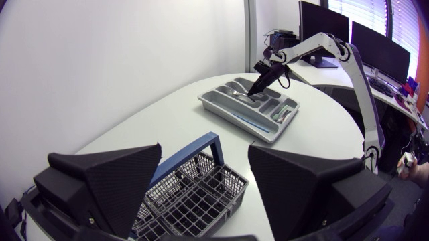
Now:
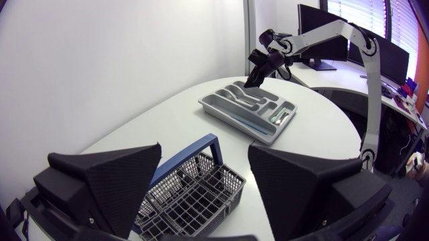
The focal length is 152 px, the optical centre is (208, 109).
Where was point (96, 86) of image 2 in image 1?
[92, 83]
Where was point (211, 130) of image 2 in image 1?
[211, 128]
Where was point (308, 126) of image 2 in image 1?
[311, 124]
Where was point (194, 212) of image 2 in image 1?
[193, 216]
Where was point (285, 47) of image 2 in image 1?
moved
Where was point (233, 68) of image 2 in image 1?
[233, 64]
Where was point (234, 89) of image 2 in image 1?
[235, 85]
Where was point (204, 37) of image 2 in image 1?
[204, 33]
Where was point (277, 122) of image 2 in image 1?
[280, 120]
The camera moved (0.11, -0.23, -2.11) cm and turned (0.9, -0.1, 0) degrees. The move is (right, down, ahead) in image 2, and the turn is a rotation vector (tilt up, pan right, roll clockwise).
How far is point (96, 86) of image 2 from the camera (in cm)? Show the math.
In image 1: (92, 83)
Lens distortion: too large to triangulate
Estimated depth ~ 51.5 cm
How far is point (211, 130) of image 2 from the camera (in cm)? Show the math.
In image 1: (211, 128)
Lens distortion: small
Without the rotation = (211, 128) rotated by (-0.9, 0.1, 0) degrees = (211, 130)
Shift in x = 211 - 211 = 0 px, too small to triangulate
Estimated depth ~ 57.5 cm
